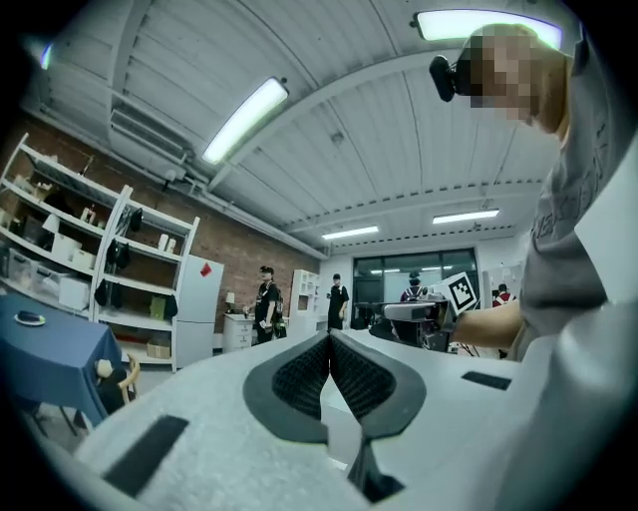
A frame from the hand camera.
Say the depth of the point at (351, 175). 2.021 m
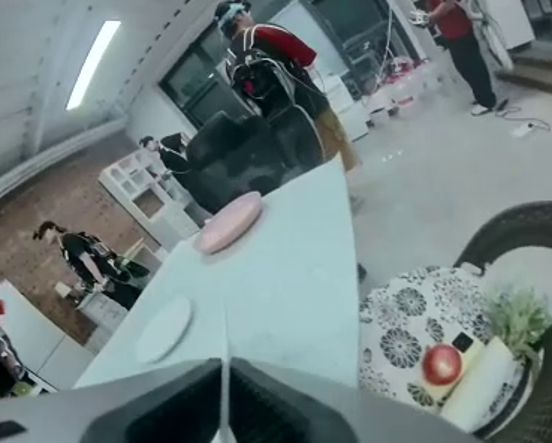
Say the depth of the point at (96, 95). 2.609 m
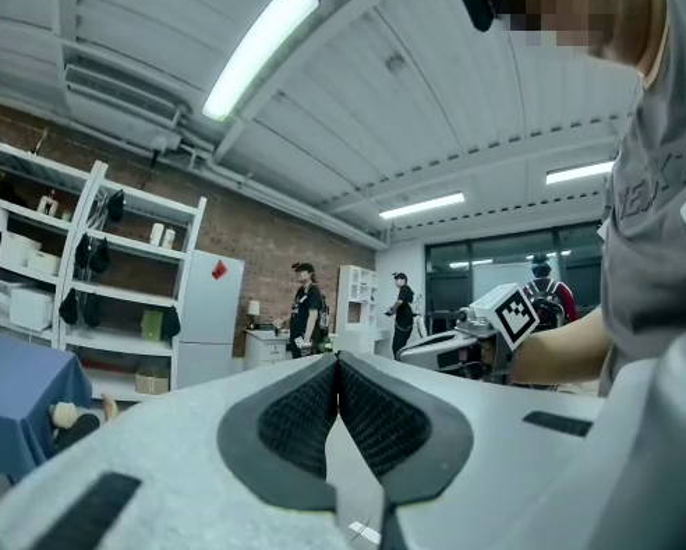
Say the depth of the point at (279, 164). 2.481 m
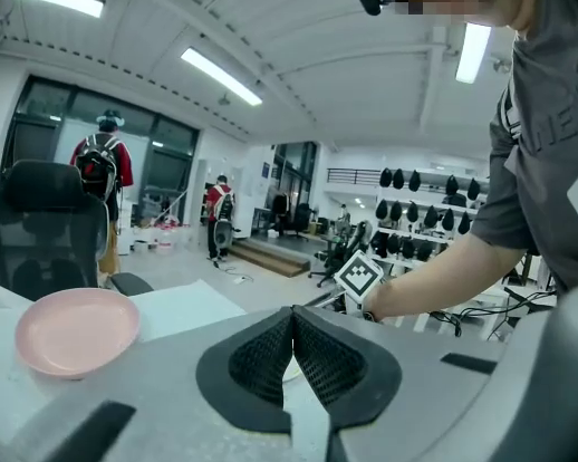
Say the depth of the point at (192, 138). 3.127 m
